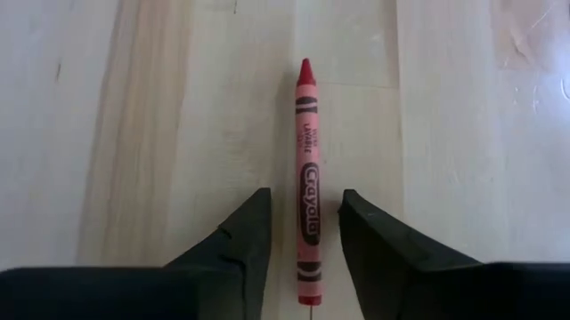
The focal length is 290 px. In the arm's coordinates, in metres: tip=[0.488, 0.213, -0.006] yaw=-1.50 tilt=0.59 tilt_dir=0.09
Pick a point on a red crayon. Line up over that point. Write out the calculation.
Red crayon: at (305, 94)
Going straight down, the gripper lands at: (310, 207)
Offset right in the image: about -0.003 m
Offset up in the image: about 0.035 m
Image right, in the arm's axes = (cos(yaw), sin(yaw)) = (cos(-1.50), sin(-1.50)) = (0.071, -0.997)
Image up, in the arm's axes = (-sin(yaw), cos(yaw)) = (0.997, 0.071)
Move = offset right * image right + offset up * image up = -0.003 * (0.071, -0.997) + 0.035 * (0.997, 0.071) = (0.035, 0.005) m
Target = tip + move = (0.488, 0.213) + (0.035, 0.005) = (0.523, 0.218) m
Length of the move = sqrt(0.035^2 + 0.005^2) = 0.035 m
Lined up before the move (within 0.02 m)? 0.035 >= 0.02, so no
